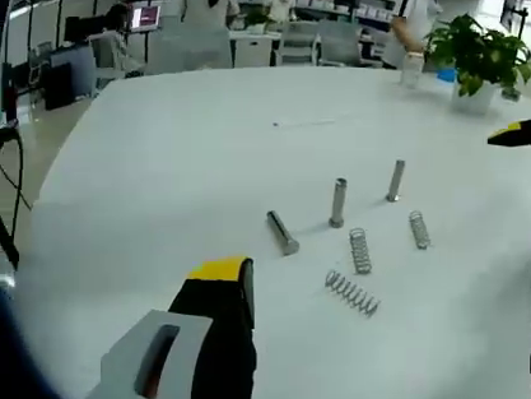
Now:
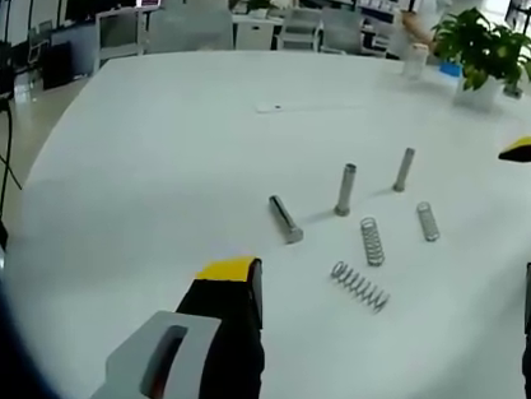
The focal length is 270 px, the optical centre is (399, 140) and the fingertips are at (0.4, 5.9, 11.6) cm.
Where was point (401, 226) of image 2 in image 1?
[393, 235]
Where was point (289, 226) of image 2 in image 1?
[286, 239]
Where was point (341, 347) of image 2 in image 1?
[335, 353]
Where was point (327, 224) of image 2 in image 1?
[323, 236]
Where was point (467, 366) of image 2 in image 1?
[461, 369]
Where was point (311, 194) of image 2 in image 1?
[307, 207]
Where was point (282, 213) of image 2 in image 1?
[279, 227]
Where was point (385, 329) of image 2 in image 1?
[377, 335]
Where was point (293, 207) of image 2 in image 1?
[289, 221]
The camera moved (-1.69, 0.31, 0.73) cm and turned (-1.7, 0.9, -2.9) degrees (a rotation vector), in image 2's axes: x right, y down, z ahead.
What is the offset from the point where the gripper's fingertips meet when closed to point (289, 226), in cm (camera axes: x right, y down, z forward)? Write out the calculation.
In image 1: (286, 239)
Lens distortion: too large to triangulate
Estimated depth ≈ 22.3 cm
Right of the camera ≈ -10.0 cm
Down from the camera ≈ 7.8 cm
Offset = (right, down, depth) - fingertips = (-10.0, 7.8, 22.3) - (0.4, 5.9, 11.6) = (-10.4, 1.9, 10.7) cm
Would closing now pinch that exact spot? no
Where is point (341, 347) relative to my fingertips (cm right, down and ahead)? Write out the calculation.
In image 1: (335, 353)
Lens distortion: too large to triangulate
Estimated depth ≈ 14.3 cm
Right of the camera ≈ -4.0 cm
Down from the camera ≈ 14.3 cm
Offset = (right, down, depth) - fingertips = (-4.0, 14.3, 14.3) - (0.4, 5.9, 11.6) = (-4.4, 8.4, 2.7) cm
Would closing now pinch that exact spot? no
